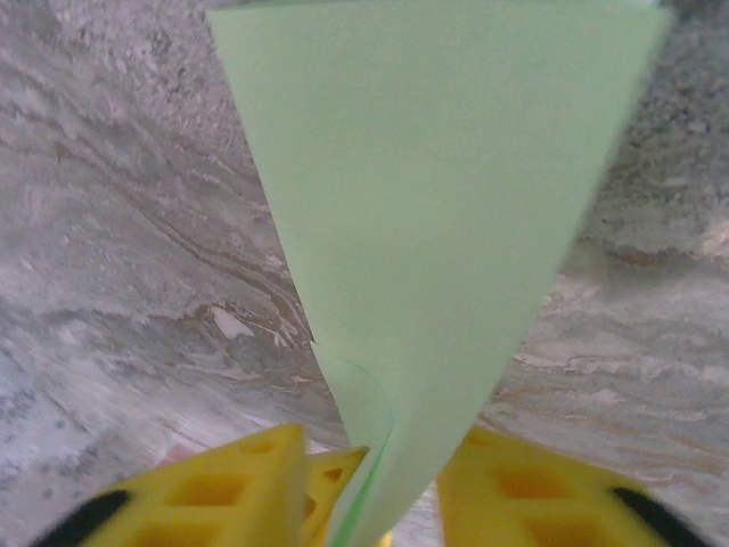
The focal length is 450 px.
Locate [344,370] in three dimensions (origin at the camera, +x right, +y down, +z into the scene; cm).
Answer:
(-0.7, 3.4, 15.4)

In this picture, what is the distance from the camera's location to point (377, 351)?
0.432 ft

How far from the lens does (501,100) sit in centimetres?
7.6

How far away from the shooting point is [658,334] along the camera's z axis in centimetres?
9.2

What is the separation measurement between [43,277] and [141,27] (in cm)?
22.8

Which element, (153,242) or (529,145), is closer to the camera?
(529,145)

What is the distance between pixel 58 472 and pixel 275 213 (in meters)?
0.657

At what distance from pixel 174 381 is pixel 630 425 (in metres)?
0.245

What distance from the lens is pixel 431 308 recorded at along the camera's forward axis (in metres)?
0.110

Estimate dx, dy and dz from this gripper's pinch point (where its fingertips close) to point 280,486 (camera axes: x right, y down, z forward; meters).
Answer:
(-0.014, -0.004, -0.027)

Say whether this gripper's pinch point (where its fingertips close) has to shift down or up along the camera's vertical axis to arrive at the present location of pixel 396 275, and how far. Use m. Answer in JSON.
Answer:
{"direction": "up", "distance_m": 0.035}

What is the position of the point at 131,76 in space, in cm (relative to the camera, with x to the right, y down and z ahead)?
(-6.5, -5.5, 12.3)

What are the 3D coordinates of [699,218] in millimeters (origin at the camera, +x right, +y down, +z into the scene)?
(57, -9, 75)

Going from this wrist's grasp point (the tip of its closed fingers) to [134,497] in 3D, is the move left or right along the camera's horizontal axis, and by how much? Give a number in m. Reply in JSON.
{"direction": "left", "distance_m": 0.034}

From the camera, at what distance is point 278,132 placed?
4.19 inches

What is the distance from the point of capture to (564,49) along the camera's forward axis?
0.067 meters

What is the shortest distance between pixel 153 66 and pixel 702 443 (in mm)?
166

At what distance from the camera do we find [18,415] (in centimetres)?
57.0

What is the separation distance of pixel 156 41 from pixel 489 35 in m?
0.085

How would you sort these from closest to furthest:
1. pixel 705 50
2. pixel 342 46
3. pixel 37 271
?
pixel 705 50 < pixel 342 46 < pixel 37 271

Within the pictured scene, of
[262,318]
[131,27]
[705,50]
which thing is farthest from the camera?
[262,318]

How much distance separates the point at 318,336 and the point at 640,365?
96mm

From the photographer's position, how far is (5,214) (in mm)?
240

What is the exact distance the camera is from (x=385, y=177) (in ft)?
0.317

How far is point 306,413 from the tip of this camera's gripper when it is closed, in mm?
117

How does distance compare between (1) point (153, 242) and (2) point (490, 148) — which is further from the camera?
(1) point (153, 242)

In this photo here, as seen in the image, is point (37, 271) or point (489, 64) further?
point (37, 271)
